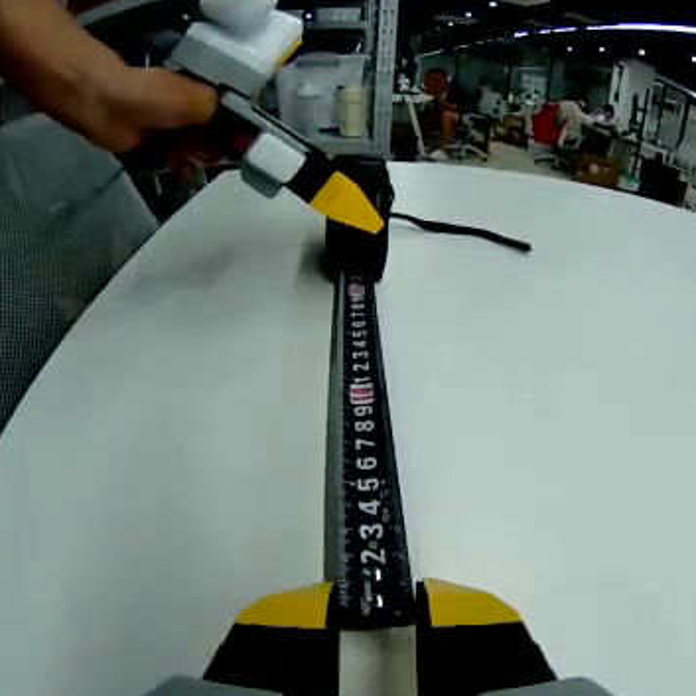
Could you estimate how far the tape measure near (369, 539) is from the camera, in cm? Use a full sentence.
From the viewpoint of this photo, the tape measure near (369, 539) is 13.0 cm away.
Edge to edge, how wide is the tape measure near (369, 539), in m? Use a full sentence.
The width of the tape measure near (369, 539) is 0.025 m.
